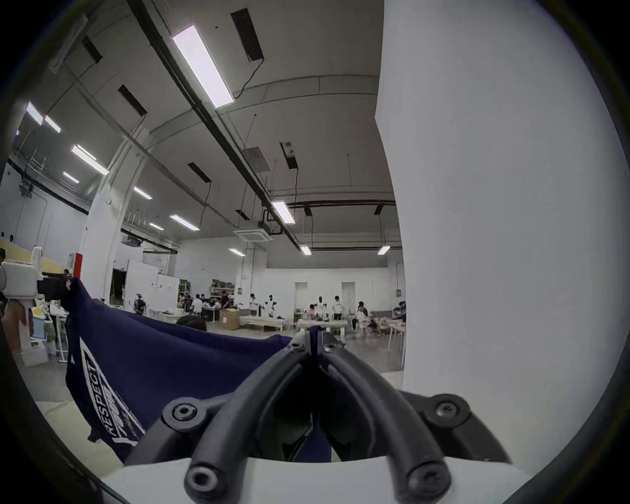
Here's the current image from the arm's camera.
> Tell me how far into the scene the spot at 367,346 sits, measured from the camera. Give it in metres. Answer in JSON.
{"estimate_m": 4.874}
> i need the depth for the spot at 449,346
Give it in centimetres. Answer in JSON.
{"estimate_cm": 54.1}
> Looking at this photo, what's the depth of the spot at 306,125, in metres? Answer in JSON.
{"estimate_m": 3.916}
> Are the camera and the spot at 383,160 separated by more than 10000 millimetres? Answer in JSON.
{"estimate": false}
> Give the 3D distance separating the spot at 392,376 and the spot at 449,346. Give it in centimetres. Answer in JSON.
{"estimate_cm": 279.8}
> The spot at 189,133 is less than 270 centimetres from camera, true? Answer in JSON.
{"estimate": false}
